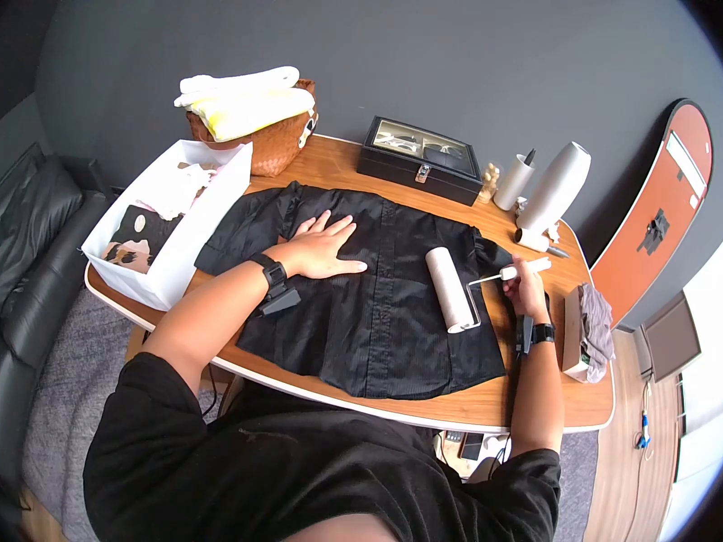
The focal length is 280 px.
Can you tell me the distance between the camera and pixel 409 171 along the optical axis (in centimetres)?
66.6

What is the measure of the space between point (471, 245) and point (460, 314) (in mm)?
195

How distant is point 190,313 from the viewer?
32.2cm

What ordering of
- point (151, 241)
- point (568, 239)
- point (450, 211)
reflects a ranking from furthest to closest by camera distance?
point (568, 239), point (450, 211), point (151, 241)

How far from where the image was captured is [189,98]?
398 millimetres

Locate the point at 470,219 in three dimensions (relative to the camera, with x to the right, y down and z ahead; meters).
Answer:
(0.277, -0.129, 0.655)

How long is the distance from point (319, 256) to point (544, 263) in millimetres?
444

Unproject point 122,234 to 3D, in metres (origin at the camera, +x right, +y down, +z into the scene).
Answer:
(-0.443, -0.066, 0.370)

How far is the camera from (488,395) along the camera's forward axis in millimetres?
404

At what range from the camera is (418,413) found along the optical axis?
1.222 feet

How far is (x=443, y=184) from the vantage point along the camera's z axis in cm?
69.0

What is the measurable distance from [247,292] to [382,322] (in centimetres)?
22.1

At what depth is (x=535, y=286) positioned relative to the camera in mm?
454

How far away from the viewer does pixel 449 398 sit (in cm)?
39.4

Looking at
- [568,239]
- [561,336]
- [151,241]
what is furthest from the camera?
[568,239]

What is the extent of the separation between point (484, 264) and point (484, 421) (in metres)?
0.32

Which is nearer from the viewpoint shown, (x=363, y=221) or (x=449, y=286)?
(x=449, y=286)

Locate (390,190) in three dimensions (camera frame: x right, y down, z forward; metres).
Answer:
(0.072, -0.194, 0.653)

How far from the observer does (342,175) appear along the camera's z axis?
665 mm

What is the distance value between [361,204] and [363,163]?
152 millimetres

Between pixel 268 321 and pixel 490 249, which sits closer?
pixel 268 321

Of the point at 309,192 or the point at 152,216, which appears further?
the point at 309,192

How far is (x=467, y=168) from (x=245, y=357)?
0.72m
